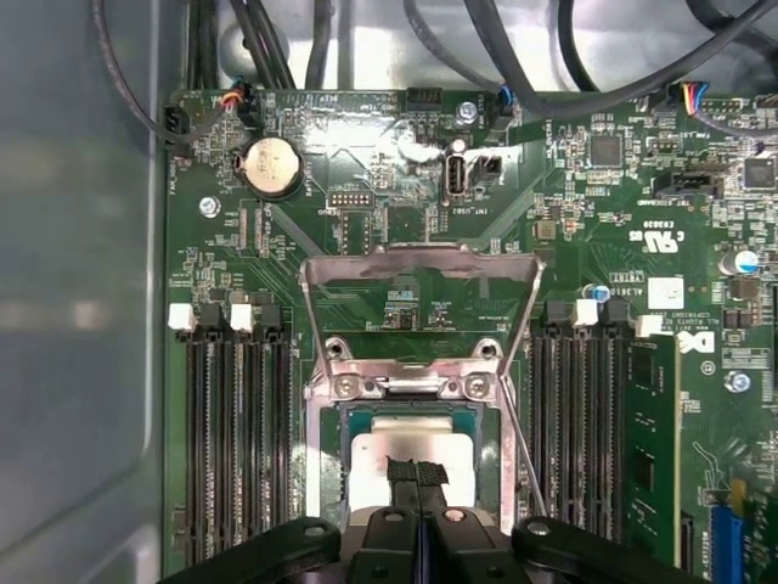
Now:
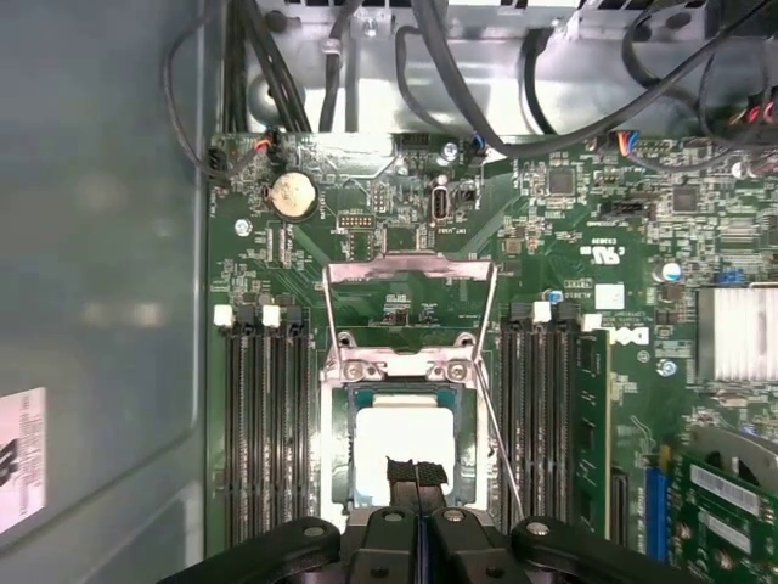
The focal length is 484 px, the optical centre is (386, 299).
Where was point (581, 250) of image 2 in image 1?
[631, 235]
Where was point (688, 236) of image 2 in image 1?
[763, 218]
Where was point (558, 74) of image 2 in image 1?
[598, 21]
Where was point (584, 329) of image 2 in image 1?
[639, 334]
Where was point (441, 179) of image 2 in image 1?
[458, 145]
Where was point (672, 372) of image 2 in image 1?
[745, 388]
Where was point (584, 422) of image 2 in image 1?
[638, 452]
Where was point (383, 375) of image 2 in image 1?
[384, 391]
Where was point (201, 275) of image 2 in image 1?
[156, 267]
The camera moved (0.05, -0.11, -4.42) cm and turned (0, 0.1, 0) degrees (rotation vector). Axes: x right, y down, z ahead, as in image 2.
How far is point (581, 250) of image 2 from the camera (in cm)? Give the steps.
Same point in image 1: (631, 235)
Lens distortion: small
With the camera's turn undone = (631, 235) rotated by (0, -0.1, 0) degrees = (630, 235)
Parallax in x = 630 - 581 = 49 px
Pixels from centre = 630 - 386 = 244 px
Depth = (focal length × move right - pixels from centre × move ahead) / parallax = (484 × 0.05 - 244 × (-4.42)) / 49 = (24.2 - (-1078.48)) / 49 = 1102.68 / 49 = 22.5 cm
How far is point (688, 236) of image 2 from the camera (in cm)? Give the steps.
Same point in image 1: (763, 218)
Lens distortion: small
With the camera's turn undone = (763, 218) rotated by (0, -0.1, 0) degrees = (762, 218)
Parallax in x = 762 - 688 = 74 px
Pixels from centre = 762 - 386 = 376 px
Depth = (focal length × move right - pixels from centre × move ahead) / parallax = (484 × 0.05 - 376 × (-4.42)) / 74 = (24.2 - (-1661.92)) / 74 = 1686.12 / 74 = 22.8 cm
